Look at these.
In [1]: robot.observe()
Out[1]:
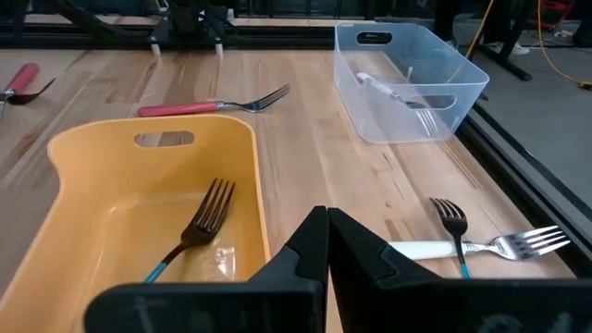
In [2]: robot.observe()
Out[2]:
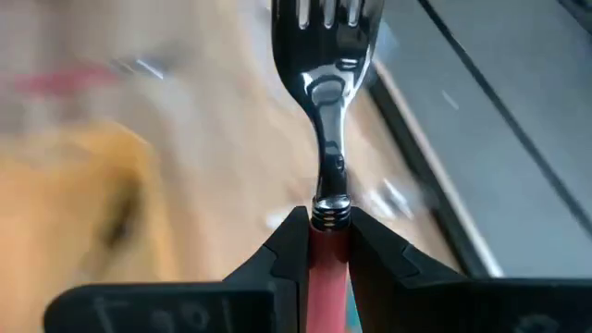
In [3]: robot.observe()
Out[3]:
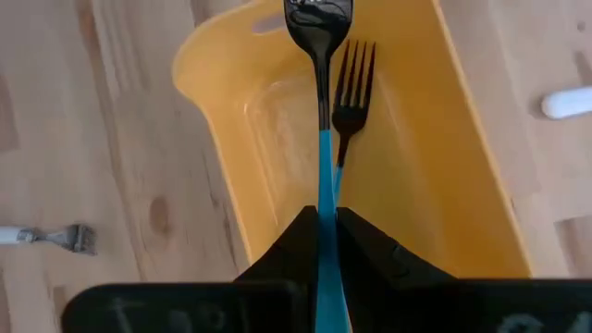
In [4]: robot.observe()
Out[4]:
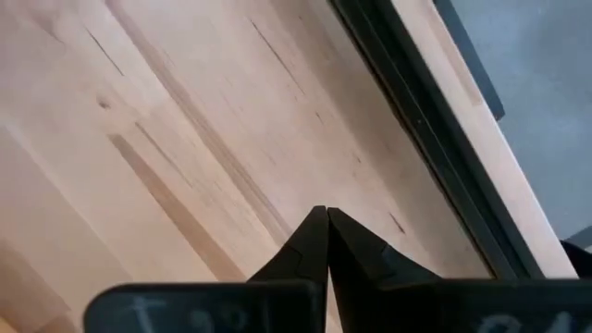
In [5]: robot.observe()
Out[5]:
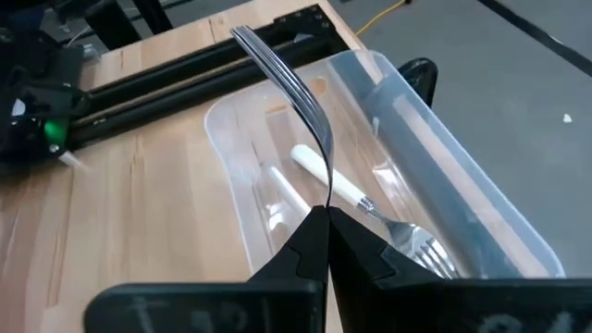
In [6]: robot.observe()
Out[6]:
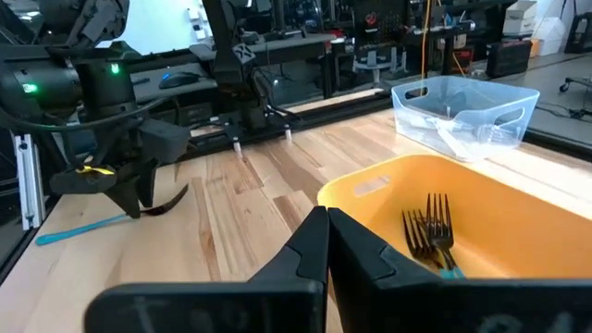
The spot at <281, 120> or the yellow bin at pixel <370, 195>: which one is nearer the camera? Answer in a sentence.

From the camera's viewpoint, the closer of the spot at <281, 120> and the yellow bin at pixel <370, 195> is the yellow bin at pixel <370, 195>.

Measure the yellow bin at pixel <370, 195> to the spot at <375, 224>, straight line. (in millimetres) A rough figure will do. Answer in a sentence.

The real-world distance between the yellow bin at pixel <370, 195> and the spot at <375, 224> is approximately 35mm.

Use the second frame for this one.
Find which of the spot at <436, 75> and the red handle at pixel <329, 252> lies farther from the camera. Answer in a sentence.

Of the spot at <436, 75> and the red handle at pixel <329, 252>, the one sitting further away is the spot at <436, 75>.

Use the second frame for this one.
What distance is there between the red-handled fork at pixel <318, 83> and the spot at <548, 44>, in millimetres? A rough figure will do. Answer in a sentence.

A string stretched from the red-handled fork at pixel <318, 83> to the spot at <548, 44> would measure 2690mm.

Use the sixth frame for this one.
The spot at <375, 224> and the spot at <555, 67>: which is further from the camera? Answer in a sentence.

Seen from the camera, of the spot at <375, 224> and the spot at <555, 67> the further one is the spot at <555, 67>.

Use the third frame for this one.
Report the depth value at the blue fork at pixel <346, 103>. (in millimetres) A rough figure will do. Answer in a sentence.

The blue fork at pixel <346, 103> sits 216mm from the camera.

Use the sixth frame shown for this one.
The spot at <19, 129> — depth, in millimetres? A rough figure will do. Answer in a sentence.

The depth of the spot at <19, 129> is 277mm.

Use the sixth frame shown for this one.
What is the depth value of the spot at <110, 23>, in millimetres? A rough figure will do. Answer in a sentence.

The spot at <110, 23> appears at a camera distance of 314mm.

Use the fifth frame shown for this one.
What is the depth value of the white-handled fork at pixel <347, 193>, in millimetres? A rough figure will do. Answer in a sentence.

From the lens, the white-handled fork at pixel <347, 193> is about 246mm away.

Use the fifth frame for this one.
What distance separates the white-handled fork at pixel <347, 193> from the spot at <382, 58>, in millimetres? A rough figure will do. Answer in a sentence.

The 3D distance between the white-handled fork at pixel <347, 193> and the spot at <382, 58> comes to 107mm.

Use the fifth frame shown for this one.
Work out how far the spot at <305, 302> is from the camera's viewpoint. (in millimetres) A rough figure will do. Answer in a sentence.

The estimated depth of the spot at <305, 302> from the camera is 35mm.

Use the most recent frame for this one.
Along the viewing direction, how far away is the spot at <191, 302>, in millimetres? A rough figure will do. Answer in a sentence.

The spot at <191, 302> lies at roughly 35mm from the camera.

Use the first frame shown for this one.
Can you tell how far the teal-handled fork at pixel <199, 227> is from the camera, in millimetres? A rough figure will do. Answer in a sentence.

The teal-handled fork at pixel <199, 227> is at a depth of 248mm.

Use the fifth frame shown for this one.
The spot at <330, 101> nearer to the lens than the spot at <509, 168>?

Yes

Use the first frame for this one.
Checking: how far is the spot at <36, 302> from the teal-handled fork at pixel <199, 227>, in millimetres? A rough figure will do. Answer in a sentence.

In the real scene, the spot at <36, 302> and the teal-handled fork at pixel <199, 227> are separated by 106mm, point to point.

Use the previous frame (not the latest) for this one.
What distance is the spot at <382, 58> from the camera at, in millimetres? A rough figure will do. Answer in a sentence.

The spot at <382, 58> has a depth from the camera of 219mm.

